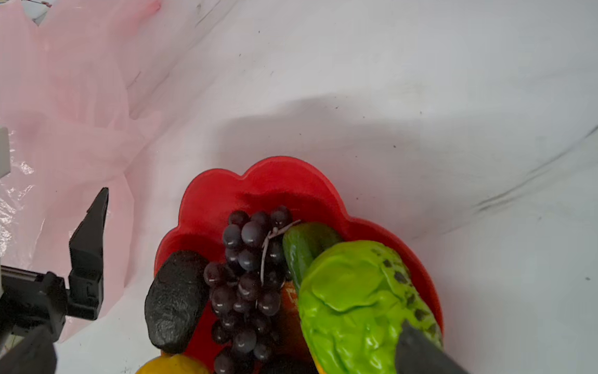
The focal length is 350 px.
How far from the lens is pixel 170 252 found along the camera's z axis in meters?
0.320

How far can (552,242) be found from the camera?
234 millimetres

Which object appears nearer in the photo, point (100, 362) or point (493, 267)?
point (493, 267)

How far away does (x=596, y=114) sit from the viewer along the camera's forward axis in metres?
0.220

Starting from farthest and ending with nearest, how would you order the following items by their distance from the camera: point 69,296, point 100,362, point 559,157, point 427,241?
point 100,362 → point 427,241 → point 559,157 → point 69,296

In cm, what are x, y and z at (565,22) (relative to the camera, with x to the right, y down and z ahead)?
(14.2, -8.7, 22.1)

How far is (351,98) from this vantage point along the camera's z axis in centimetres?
27.8

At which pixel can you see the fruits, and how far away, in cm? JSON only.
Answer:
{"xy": [249, 285], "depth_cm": 26.6}

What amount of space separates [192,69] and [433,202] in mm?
258

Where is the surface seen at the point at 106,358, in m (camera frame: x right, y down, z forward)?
(-0.273, 0.228, 0.472)

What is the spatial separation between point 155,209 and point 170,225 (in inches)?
1.25

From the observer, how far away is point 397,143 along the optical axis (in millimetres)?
266

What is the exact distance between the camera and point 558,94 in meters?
0.226

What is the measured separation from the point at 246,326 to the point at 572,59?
0.261 m

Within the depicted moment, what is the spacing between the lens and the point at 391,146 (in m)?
0.268

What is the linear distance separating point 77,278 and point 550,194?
0.281 metres

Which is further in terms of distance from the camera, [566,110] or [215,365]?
[215,365]

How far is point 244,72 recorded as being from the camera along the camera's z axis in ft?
1.063
